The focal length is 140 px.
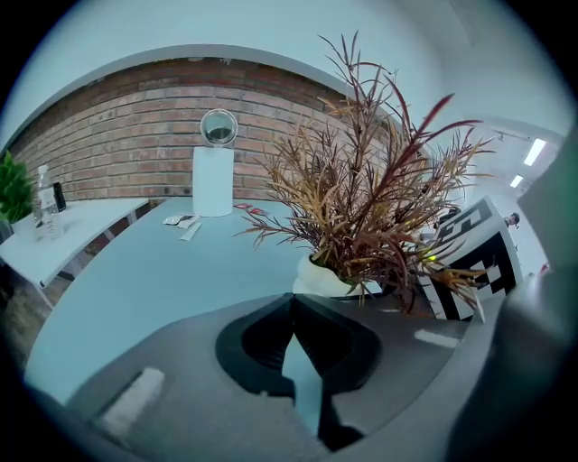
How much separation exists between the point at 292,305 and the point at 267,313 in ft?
0.10

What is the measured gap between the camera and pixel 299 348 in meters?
0.13

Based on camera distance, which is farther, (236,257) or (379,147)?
(379,147)

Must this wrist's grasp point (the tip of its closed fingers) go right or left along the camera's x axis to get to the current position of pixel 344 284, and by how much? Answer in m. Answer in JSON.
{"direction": "right", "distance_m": 0.054}

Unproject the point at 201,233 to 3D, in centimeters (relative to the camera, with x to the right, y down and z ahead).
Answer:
(-22.3, 1.1, 31.0)

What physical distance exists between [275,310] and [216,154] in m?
0.42

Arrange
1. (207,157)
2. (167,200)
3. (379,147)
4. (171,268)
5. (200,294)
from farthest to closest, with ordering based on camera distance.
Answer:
(379,147)
(167,200)
(207,157)
(171,268)
(200,294)

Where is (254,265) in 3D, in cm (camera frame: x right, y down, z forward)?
(-6.7, 7.0, 24.7)

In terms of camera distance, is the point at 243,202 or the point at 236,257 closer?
the point at 236,257

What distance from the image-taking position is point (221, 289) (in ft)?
0.60

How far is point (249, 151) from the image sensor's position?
22.37 inches

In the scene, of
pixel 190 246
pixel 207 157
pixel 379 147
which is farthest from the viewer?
pixel 379 147

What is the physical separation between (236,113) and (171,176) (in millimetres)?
412

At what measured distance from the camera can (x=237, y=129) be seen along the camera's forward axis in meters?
0.40

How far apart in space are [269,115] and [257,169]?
0.871ft

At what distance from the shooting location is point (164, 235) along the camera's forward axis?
10.34 inches

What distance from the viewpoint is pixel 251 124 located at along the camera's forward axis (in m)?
0.52

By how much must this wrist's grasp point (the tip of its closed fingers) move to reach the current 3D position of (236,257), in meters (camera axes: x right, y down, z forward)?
(-0.115, 0.004, 0.147)

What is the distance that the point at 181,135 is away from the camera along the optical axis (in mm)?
434

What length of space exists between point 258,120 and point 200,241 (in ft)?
1.90

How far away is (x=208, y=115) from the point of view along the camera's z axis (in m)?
0.33

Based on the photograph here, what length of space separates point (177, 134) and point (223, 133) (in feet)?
0.88

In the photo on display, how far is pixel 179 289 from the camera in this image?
161mm

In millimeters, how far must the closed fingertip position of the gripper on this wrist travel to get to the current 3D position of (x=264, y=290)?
111

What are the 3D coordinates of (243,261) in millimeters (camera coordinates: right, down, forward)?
(-90, 63, 252)

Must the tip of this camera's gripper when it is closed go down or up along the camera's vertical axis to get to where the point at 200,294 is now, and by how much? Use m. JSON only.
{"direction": "down", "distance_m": 0.042}

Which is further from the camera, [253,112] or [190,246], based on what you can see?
[253,112]
